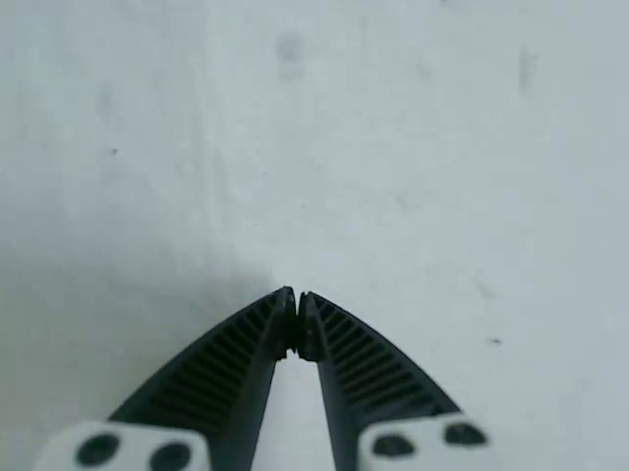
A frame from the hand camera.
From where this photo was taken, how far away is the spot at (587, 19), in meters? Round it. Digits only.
0.20
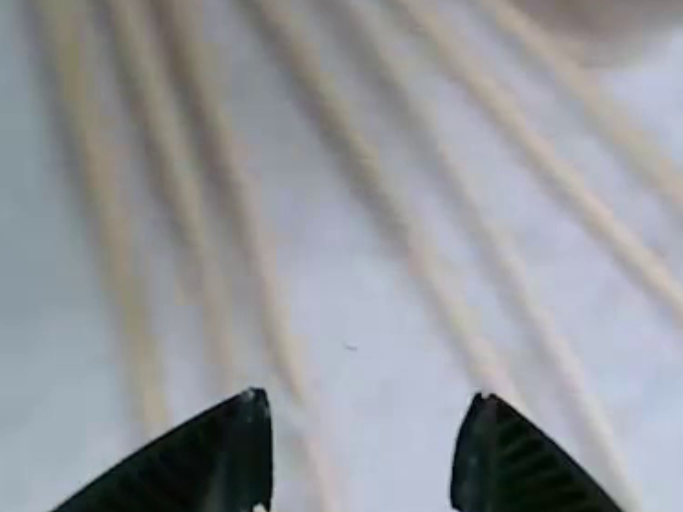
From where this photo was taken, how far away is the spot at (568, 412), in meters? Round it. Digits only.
0.22
